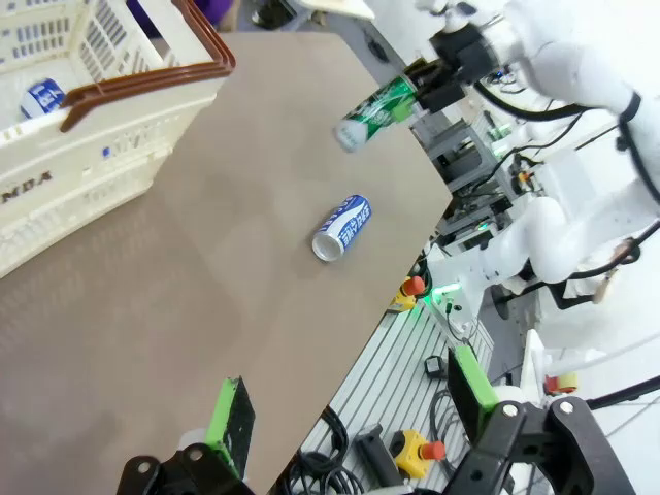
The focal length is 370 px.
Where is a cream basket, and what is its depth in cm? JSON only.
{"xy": [72, 155], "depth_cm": 20.1}
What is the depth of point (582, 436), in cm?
7.6
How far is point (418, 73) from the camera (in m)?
0.458
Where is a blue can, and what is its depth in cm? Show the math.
Pixel: (340, 228)
Edges: (329, 218), (355, 238)
Size in the image = √((355 - 329)² + (238 - 218)²) = 33 px
Actual size ≈ 5.0 cm
Distance = focal length · actual size / size in the image = 370 · 5.0 / 33 = 56.1 cm
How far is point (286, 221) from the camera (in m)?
0.525
